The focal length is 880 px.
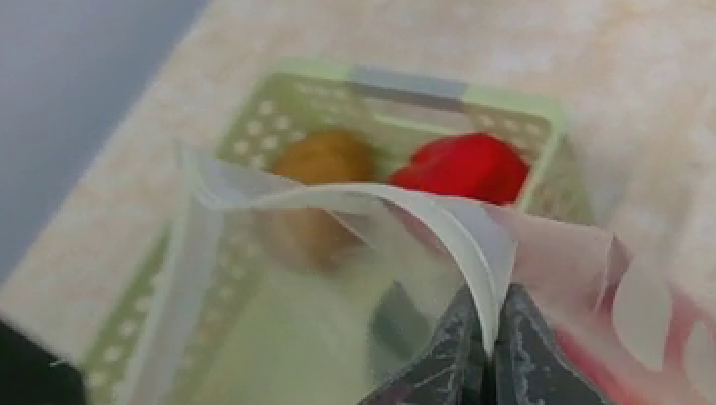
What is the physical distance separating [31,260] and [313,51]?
0.852 feet

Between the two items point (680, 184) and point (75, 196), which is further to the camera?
point (75, 196)

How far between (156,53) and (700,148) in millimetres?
512

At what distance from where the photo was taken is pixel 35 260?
693mm

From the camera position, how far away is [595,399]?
0.092 m

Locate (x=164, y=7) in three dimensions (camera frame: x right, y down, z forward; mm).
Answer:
(-164, -171, 798)

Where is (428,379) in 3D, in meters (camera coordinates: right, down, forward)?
(0.008, 0.020, 0.100)

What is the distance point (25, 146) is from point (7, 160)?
17mm

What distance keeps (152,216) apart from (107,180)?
0.068 m

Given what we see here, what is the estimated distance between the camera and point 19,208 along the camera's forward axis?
0.750 m

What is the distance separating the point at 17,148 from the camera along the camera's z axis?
740 millimetres

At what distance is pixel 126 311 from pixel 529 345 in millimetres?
420

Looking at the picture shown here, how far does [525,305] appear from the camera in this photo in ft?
0.427

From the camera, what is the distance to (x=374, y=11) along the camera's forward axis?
65.2 centimetres

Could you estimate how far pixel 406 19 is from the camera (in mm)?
629

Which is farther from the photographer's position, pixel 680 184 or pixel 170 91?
pixel 170 91

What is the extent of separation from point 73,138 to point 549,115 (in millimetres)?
476

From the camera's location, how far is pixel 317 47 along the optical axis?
0.661m

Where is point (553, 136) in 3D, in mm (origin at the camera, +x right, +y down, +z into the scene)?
(95, -32, 412)

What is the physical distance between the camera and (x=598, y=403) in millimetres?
91
